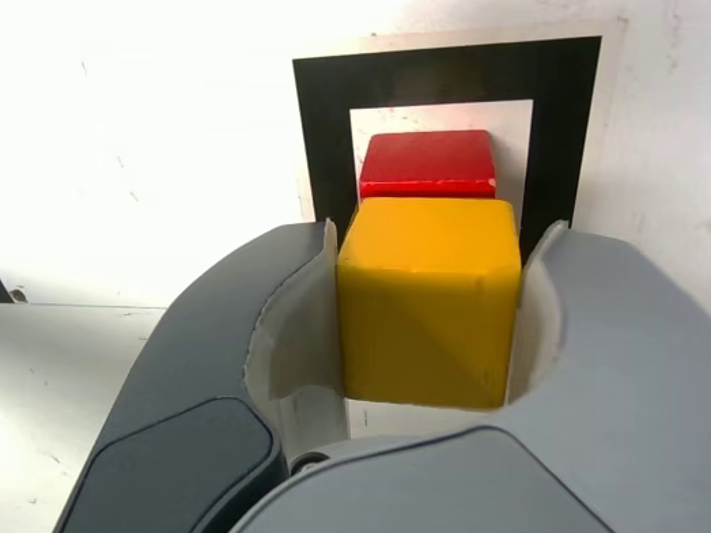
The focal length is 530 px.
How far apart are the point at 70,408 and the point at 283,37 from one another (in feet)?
0.85

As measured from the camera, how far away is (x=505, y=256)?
11.6 centimetres

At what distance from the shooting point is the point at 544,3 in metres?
0.16

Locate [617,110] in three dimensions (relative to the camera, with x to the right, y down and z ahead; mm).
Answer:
(85, -50, 176)

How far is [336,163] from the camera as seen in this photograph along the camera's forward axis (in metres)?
0.20

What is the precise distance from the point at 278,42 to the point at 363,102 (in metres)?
0.04

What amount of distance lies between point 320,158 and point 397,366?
10.2cm

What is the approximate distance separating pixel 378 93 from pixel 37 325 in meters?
0.22

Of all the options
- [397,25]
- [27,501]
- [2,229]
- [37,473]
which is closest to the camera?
[397,25]

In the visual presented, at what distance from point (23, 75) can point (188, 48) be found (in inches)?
2.73

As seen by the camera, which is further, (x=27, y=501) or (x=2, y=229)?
(x=27, y=501)

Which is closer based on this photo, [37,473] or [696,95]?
[696,95]

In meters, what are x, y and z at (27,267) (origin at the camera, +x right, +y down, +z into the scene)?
(-0.160, 0.000, 0.251)

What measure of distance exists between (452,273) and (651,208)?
119mm

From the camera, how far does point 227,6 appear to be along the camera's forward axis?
17.3 centimetres

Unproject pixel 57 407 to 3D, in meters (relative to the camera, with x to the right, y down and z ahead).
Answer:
(-0.183, 0.087, 0.315)

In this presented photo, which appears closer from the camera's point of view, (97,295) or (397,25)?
(397,25)

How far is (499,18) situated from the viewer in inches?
6.50

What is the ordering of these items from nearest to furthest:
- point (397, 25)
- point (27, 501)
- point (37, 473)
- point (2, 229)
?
point (397, 25) < point (2, 229) < point (37, 473) < point (27, 501)

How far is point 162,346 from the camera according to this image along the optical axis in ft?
0.28

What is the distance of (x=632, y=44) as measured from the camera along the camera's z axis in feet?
0.54

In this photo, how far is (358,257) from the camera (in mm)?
119

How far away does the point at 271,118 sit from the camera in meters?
0.19
